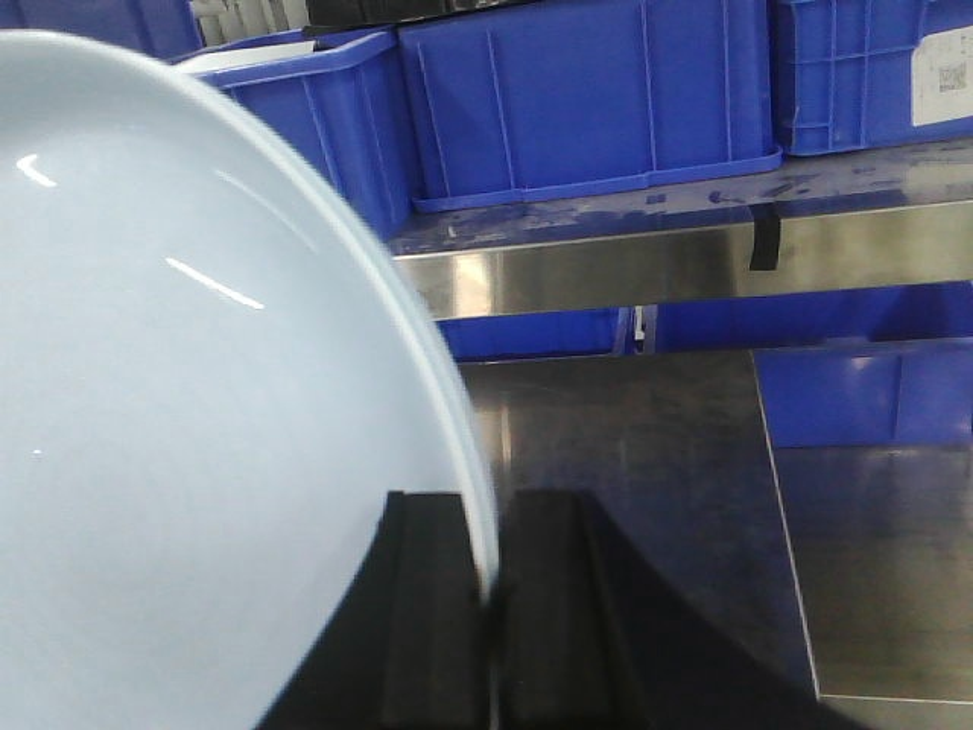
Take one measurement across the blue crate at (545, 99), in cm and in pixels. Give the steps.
Real size ≈ 32.7 cm
Endpoints: (414, 113), (768, 77)
Size in the image = sqrt((768 - 414)^2 + (113 - 77)^2) = 356 px
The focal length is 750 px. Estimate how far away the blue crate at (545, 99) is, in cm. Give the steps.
Distance = focal length * real size / size in the image = 750 * 32.7 / 356 = 68.9 cm
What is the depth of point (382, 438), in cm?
13.2
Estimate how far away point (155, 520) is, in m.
0.150
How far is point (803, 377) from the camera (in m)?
1.049
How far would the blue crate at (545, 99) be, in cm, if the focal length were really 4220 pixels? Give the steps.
Distance = focal length * real size / size in the image = 4220 * 32.7 / 356 = 387.6 cm
